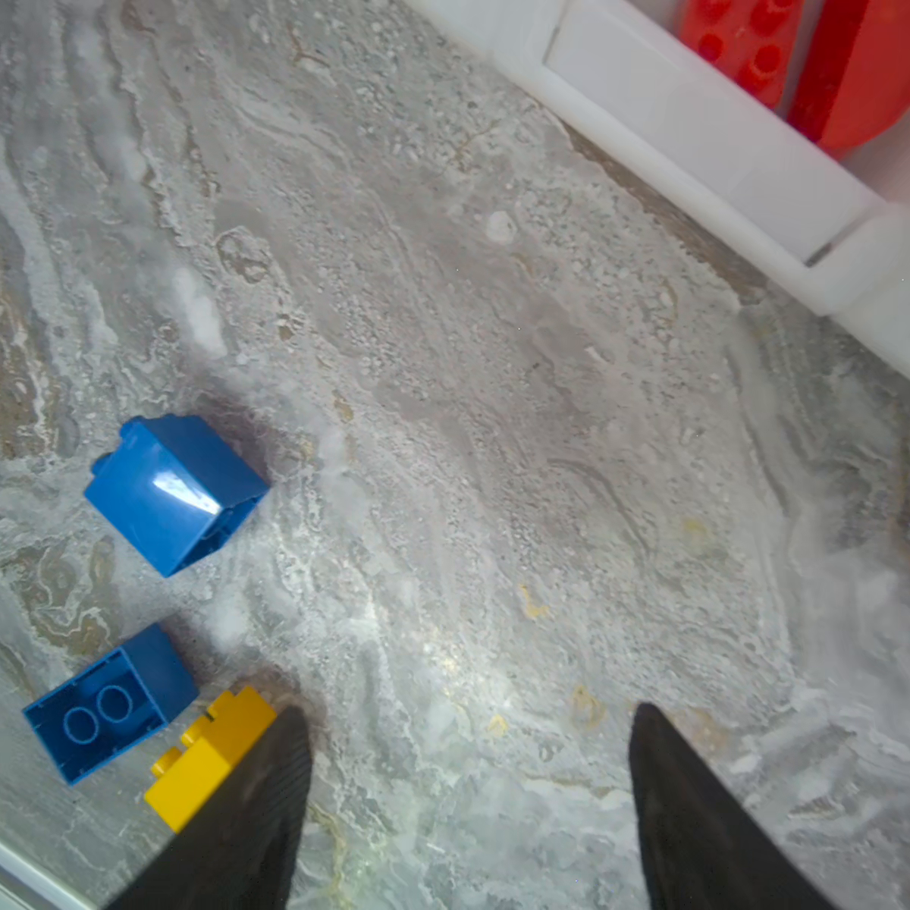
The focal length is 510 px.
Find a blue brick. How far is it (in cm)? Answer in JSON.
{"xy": [135, 690], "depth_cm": 18.6}
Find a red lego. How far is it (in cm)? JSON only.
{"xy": [742, 32], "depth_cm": 14.5}
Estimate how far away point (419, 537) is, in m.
0.191
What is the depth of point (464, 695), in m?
0.195
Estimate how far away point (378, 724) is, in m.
0.199
